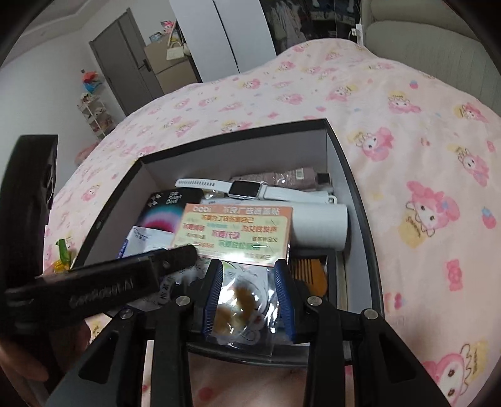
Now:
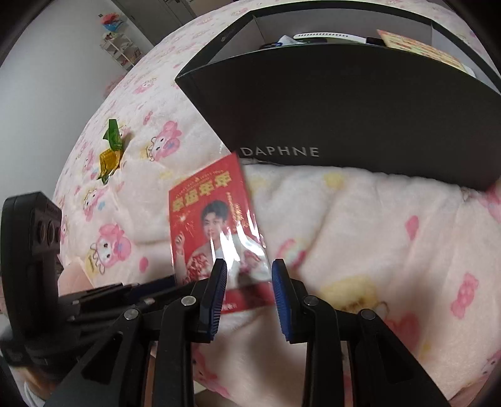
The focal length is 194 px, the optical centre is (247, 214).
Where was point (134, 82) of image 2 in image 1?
[87, 176]
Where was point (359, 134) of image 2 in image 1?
hidden
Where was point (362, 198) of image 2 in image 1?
hidden
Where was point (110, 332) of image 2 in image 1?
on the gripper
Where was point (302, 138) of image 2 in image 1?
hidden
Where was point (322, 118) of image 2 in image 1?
hidden
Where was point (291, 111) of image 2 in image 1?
hidden
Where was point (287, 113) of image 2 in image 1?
hidden
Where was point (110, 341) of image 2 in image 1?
on the gripper
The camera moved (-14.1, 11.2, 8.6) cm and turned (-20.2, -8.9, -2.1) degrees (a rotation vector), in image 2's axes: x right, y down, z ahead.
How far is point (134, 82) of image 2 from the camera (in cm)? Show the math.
Match in image 1: (87, 176)
Lens distortion: too large to triangulate
Estimated depth ≈ 51.9 cm
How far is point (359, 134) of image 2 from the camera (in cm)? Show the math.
Match in image 1: hidden, so can't triangulate
Estimated depth ≈ 11.0 cm
